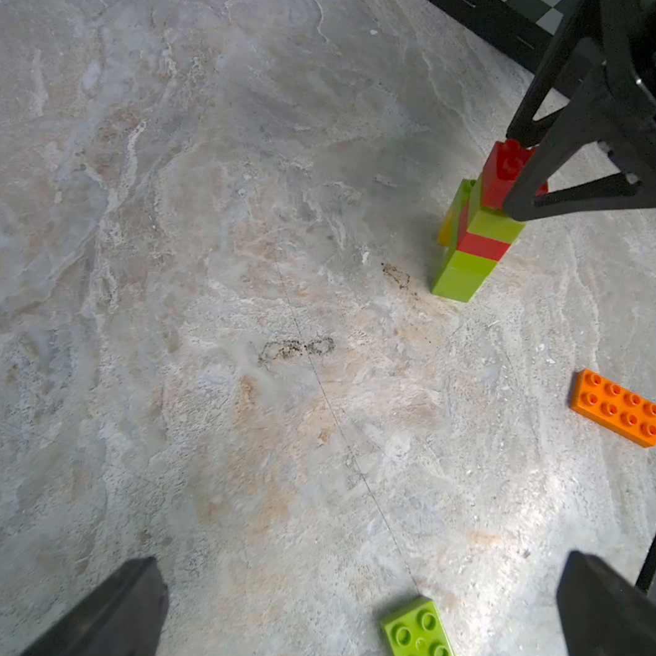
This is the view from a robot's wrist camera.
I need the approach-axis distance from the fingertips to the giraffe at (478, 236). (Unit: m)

about 0.218 m

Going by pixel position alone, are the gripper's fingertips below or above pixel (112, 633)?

above

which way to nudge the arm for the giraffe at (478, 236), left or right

right

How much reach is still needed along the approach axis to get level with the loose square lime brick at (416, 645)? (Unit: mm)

about 79 mm

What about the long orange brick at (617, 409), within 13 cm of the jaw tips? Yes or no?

no

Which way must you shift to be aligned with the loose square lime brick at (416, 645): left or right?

right

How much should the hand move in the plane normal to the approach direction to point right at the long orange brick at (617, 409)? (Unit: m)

0.195 m to the right / 0.100 m down

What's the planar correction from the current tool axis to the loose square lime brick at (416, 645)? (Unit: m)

0.034 m to the right / 0.172 m down

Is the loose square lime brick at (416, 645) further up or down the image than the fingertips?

down

